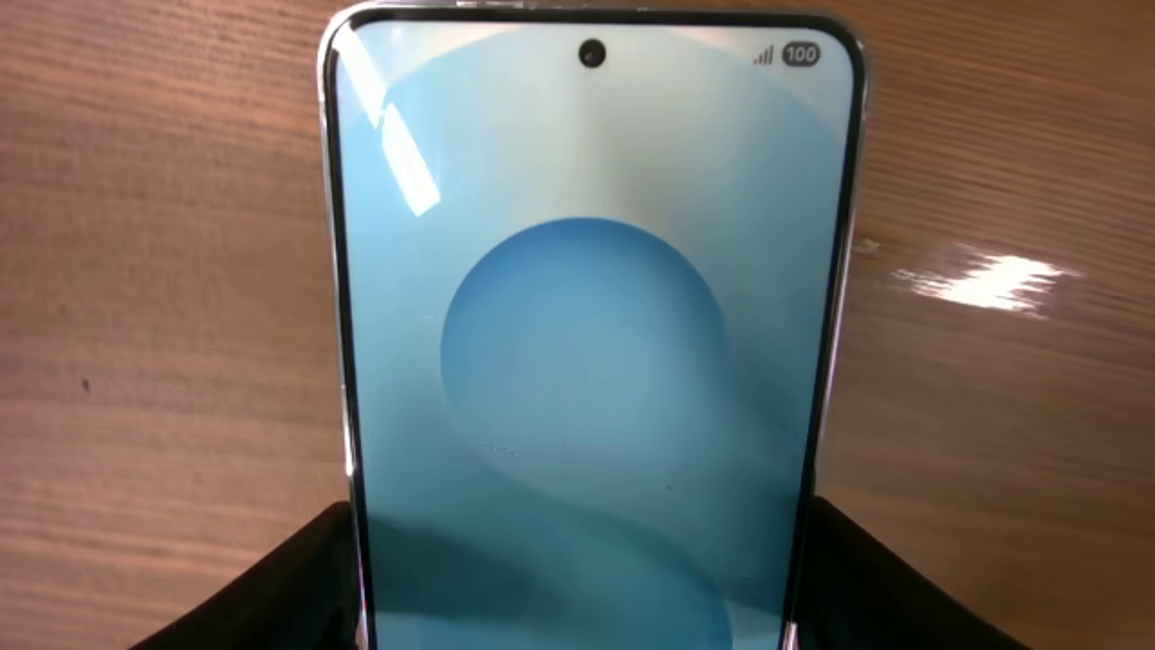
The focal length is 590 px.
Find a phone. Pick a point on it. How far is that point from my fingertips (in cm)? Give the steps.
Where the fingertips would meet: at (572, 533), depth ~ 9.5 cm
Phone: at (591, 156), depth ~ 7.9 cm
Ahead = object depth - fingertip depth = 7.9 - 9.5 = -1.6 cm
Right of the fingertips ~ 0.3 cm
Down from the fingertips ~ -5.7 cm
Total distance = sqrt(ahead**2 + right**2 + down**2) = sqrt((-1.6)**2 + 0.3**2 + (-5.7)**2) = 5.9 cm
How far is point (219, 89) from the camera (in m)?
0.155
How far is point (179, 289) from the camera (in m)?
0.170
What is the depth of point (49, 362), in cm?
17.4
